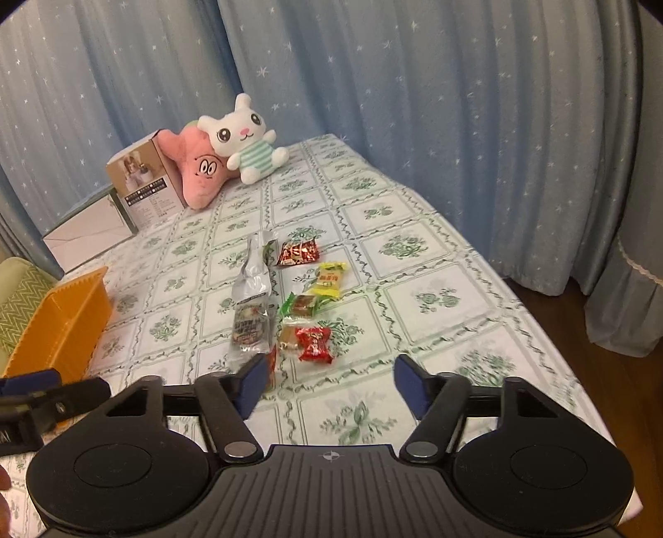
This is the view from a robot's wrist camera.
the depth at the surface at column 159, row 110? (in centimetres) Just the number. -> 70.5
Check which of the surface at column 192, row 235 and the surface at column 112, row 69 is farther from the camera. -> surface at column 112, row 69
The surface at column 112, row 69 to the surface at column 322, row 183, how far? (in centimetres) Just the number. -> 81.9
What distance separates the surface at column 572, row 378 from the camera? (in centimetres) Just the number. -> 17.7
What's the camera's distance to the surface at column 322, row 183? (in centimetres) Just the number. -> 50.3
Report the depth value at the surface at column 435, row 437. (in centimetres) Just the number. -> 6.1
